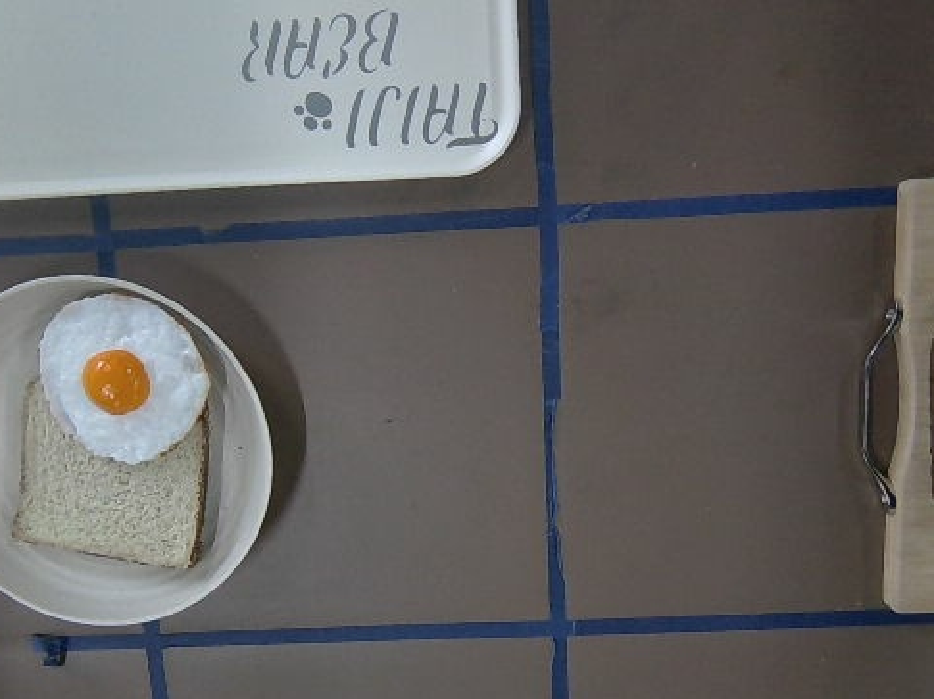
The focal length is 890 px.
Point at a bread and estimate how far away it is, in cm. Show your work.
Position in the image: (87, 502)
Opposite edges: (23, 459), (205, 493)
Size in pixels = √((205 - 23)² + (493 - 459)²) = 185 px
Physical size ≈ 10.5 cm
Distance from the camera = focal length · physical size / size in pixels = 890 · 10.5 / 185 = 50.5 cm
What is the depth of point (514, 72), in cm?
46.2
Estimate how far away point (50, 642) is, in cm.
54.2
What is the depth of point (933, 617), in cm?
51.6
